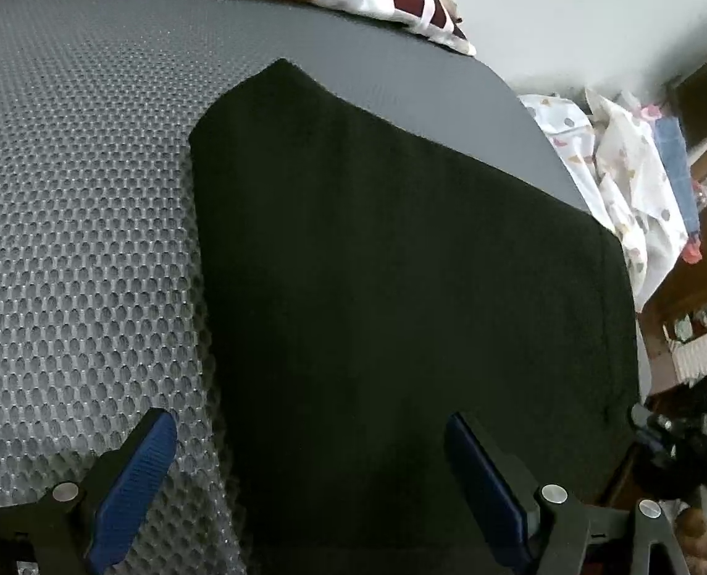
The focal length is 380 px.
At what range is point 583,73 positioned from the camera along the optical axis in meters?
0.76

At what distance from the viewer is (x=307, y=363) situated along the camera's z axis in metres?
0.12

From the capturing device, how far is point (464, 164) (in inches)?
7.43

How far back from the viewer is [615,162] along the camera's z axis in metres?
0.72

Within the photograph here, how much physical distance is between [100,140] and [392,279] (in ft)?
0.46

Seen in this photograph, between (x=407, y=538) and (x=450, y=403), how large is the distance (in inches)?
2.10

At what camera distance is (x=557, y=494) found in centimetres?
7.0

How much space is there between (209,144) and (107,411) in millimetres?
117

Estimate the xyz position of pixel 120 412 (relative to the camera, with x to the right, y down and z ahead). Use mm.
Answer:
(-72, 39, 98)

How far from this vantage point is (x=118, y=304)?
0.11 meters

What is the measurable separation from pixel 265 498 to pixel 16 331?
3.95 inches

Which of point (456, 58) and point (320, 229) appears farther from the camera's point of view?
point (456, 58)

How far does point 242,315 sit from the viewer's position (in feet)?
0.41

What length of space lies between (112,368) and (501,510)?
119 mm

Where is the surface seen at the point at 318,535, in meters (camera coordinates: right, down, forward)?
(-0.009, 0.080, 0.104)

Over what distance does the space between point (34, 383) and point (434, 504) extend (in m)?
0.14

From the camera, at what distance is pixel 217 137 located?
0.499 ft

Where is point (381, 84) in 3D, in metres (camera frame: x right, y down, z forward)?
(0.028, -0.170, 0.287)

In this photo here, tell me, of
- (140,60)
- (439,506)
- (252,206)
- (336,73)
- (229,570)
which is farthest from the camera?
(336,73)

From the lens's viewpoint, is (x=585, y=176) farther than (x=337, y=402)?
Yes

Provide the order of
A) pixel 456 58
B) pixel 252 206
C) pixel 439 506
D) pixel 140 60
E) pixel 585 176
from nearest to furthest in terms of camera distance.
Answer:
1. pixel 439 506
2. pixel 252 206
3. pixel 140 60
4. pixel 456 58
5. pixel 585 176

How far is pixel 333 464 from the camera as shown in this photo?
0.376ft
